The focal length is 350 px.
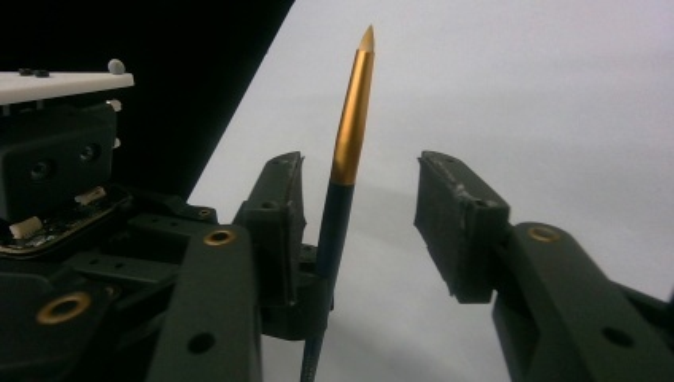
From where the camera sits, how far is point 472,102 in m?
0.21

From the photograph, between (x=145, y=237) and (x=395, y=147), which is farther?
(x=395, y=147)

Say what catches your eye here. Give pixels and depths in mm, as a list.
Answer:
- pen [344,171]: 94 mm

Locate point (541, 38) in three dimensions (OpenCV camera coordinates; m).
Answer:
(0.116, -0.086, 0.195)

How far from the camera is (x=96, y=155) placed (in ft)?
0.46

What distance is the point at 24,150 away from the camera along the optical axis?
11.4 centimetres

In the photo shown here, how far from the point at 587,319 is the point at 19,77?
190mm

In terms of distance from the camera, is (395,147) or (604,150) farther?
(395,147)

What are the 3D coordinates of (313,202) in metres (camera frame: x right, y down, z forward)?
(-0.017, 0.010, 0.269)

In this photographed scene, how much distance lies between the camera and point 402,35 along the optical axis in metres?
0.28

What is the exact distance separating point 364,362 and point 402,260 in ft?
0.19

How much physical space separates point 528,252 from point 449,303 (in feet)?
0.37

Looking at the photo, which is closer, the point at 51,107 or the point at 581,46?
the point at 51,107

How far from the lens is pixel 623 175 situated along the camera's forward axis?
14.1cm

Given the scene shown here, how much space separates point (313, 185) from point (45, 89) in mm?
181

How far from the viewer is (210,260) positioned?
0.217 feet

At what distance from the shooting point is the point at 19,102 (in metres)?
0.13

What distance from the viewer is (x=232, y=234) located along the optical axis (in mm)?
74
